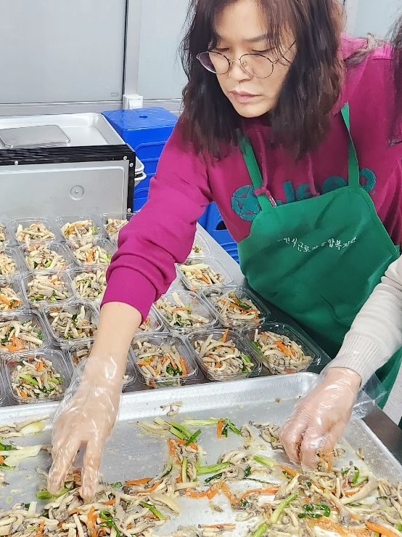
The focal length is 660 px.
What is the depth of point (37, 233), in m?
2.475
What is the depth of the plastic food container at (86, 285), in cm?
215.0
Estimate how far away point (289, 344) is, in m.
1.854
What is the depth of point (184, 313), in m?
2.002
